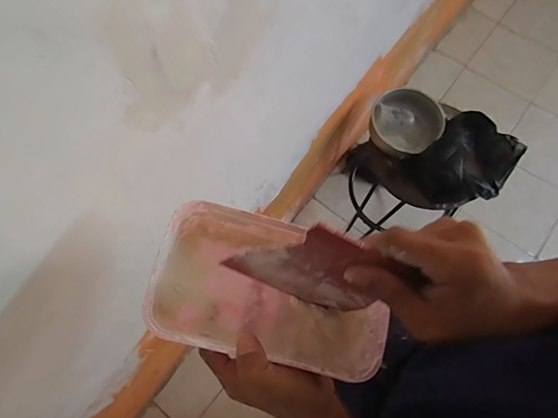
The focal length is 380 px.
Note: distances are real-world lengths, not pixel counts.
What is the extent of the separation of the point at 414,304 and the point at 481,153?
2.711 feet

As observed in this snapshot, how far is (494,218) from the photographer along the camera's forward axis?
1.60 m

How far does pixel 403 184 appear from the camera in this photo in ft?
3.36

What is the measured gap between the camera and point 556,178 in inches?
63.67

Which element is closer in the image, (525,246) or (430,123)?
(430,123)

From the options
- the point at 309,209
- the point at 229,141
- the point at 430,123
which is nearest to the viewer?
the point at 229,141

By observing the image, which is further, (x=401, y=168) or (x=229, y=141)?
(x=401, y=168)

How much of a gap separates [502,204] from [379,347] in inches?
60.38

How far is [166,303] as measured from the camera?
0.34 m

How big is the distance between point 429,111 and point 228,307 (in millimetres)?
899

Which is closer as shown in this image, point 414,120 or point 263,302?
point 263,302

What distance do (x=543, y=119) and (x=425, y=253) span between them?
1.95 meters

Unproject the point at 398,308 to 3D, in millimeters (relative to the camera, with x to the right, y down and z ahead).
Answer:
(79, 66, 259)

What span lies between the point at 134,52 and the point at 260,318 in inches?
9.66

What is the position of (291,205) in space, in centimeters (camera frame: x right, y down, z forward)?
(3.8, -1.2, 126.0)

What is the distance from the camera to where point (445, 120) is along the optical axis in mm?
1052

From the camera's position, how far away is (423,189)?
1016mm

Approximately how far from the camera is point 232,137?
512mm

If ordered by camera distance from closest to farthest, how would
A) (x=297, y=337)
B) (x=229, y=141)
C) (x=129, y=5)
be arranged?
1. (x=129, y=5)
2. (x=297, y=337)
3. (x=229, y=141)

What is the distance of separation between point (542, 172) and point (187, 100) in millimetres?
1715

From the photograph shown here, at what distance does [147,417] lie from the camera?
118.6 cm

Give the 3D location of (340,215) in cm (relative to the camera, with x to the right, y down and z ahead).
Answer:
(23.7, 2.4, 149.8)

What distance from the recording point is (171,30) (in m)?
0.28
